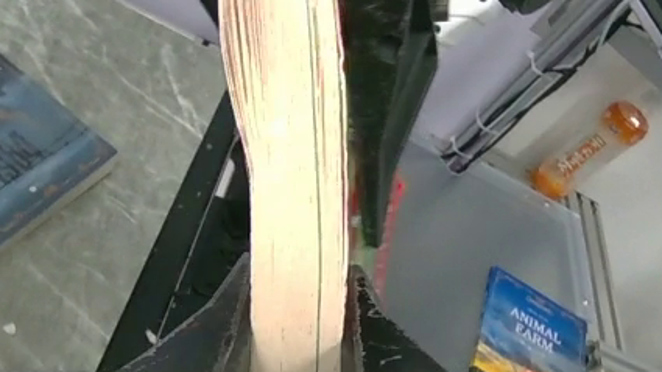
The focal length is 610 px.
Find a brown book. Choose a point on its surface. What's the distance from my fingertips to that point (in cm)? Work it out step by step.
Where the fingertips would meet: at (310, 272), depth ≈ 14.9 cm
Brown book: at (279, 13), depth ≈ 10.6 cm
Forward = object depth - fingertip depth = 10.6 - 14.9 = -4.3 cm
Right of the fingertips ≈ -0.4 cm
Down from the fingertips ≈ -5.0 cm
Distance = √(forward² + right² + down²) = √((-4.3)² + (-0.4)² + (-5.0)²) = 6.6 cm
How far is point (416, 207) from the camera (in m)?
0.784
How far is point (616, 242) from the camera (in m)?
1.083
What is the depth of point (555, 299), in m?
0.814
